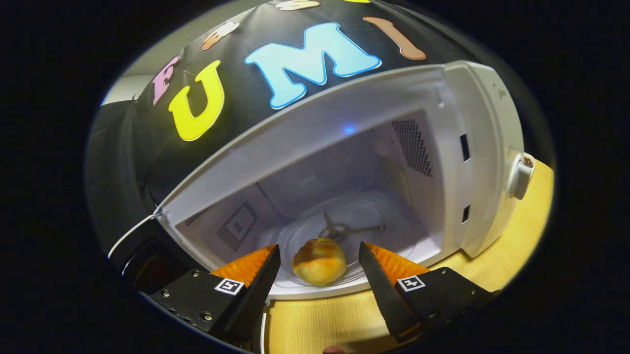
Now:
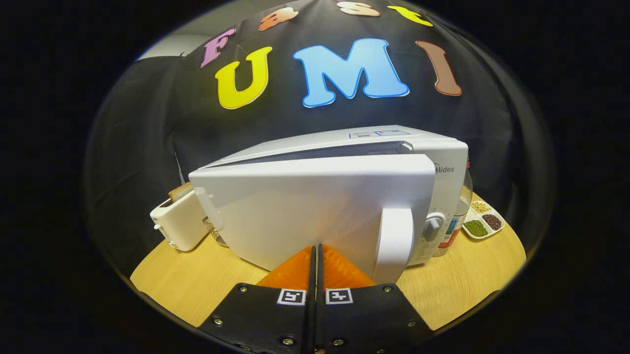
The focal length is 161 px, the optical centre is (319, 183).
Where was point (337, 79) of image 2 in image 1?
[301, 69]
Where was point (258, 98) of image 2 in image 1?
[218, 117]
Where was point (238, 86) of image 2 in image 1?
[194, 111]
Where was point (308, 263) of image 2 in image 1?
moved
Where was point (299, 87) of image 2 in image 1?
[261, 90]
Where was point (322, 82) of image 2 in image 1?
[285, 77]
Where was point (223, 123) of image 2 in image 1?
[193, 158]
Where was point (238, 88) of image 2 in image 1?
[195, 114]
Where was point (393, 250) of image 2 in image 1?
moved
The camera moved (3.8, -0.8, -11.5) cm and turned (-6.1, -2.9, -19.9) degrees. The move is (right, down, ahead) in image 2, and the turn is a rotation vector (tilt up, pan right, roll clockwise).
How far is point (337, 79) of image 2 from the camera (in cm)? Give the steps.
Match in image 1: (301, 69)
Lens distortion: too large to triangulate
Depth ≈ 41.3 cm
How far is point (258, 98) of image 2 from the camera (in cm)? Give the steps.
Match in image 1: (218, 117)
Lens distortion: too large to triangulate
Depth ≈ 50.4 cm
